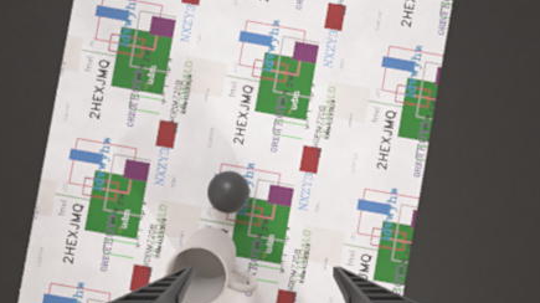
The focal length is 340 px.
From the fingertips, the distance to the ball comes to 26.6 cm.
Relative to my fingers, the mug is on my left.
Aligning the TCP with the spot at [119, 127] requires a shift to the left.
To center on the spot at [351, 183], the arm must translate right.
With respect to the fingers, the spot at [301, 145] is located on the right.
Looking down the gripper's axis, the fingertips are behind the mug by 31.1 cm.
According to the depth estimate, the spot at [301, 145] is 47.8 cm from the camera.
